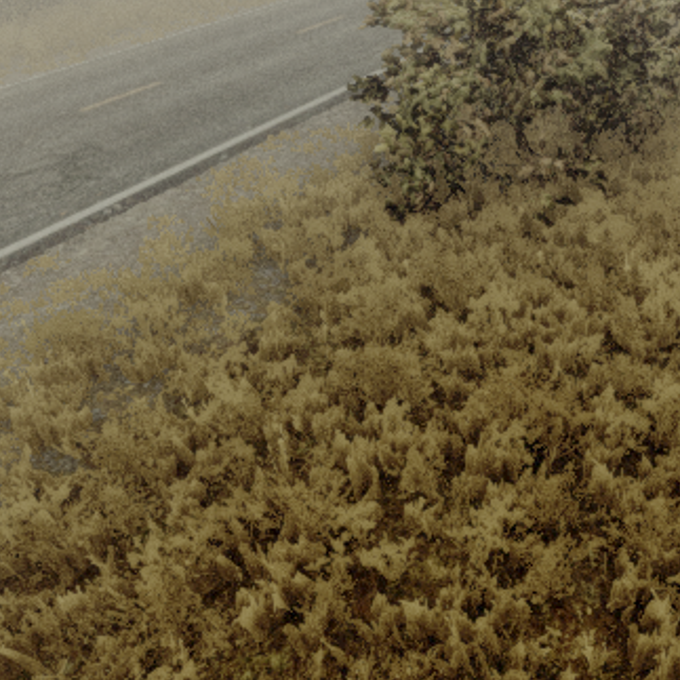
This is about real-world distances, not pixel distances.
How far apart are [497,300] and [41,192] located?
7258 mm

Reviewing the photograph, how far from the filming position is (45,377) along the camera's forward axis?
7.06m

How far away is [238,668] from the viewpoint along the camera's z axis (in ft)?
15.7

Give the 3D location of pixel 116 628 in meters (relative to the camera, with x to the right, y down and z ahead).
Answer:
(-1.47, 1.96, 5.21)

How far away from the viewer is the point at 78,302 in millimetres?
8376

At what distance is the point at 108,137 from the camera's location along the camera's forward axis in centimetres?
1196

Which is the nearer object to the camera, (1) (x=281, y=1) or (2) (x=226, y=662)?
(2) (x=226, y=662)

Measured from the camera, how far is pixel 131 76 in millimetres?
14824

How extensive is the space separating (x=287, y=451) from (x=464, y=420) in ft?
5.00

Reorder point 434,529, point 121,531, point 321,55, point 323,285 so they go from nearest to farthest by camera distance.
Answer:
point 434,529 < point 121,531 < point 323,285 < point 321,55

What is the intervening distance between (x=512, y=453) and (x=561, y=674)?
1.55 m

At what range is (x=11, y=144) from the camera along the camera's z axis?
12203 millimetres

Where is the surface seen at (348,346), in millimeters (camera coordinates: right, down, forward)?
(135, 46, 7135)

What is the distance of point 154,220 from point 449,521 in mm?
6368

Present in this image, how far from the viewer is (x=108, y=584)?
512 cm

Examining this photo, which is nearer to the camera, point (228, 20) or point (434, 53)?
point (434, 53)

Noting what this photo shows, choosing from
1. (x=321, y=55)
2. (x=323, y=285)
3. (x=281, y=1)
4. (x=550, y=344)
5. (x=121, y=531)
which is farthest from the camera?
(x=281, y=1)

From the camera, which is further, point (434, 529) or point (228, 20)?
point (228, 20)

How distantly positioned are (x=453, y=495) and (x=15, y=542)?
10.3 feet

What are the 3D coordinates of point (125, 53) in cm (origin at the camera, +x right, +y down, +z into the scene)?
(-502, -695, 1689)

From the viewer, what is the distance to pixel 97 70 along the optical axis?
15717mm

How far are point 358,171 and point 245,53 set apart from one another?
6.89 meters

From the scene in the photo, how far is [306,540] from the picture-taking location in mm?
5025
